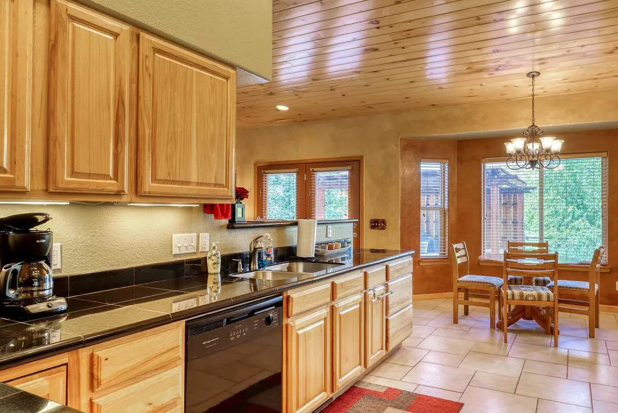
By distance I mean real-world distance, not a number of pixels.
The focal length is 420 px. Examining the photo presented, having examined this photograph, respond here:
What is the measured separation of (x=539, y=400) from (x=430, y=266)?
3135 millimetres

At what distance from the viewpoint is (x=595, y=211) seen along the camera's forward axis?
16.4 feet

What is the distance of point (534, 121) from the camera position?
4.75m

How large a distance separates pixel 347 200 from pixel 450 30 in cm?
336

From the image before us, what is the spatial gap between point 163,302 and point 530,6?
283cm

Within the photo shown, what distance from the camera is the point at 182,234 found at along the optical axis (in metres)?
2.50

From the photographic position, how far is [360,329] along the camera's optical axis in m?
2.99

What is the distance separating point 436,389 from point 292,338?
135cm

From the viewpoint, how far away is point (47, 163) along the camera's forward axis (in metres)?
1.61

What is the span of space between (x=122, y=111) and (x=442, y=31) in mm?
2436

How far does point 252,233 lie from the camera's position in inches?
118

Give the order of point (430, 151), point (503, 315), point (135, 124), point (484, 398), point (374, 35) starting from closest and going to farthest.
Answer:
point (135, 124) → point (484, 398) → point (374, 35) → point (503, 315) → point (430, 151)

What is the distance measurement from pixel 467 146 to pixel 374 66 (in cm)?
243

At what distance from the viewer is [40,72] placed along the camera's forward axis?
1.57 m

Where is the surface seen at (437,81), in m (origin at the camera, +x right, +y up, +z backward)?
(1.36, 1.32, -4.35)

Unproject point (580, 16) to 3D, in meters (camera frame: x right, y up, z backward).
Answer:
(1.88, 1.31, -2.78)

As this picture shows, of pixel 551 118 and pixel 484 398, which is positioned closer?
pixel 484 398

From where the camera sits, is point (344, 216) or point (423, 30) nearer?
point (423, 30)

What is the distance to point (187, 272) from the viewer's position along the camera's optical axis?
8.24 feet

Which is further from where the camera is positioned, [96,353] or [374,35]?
[374,35]

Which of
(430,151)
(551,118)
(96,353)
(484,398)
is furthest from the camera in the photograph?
(430,151)

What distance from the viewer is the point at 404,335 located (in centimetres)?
374

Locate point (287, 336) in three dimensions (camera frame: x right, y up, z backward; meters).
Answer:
(-0.11, -0.69, -2.25)
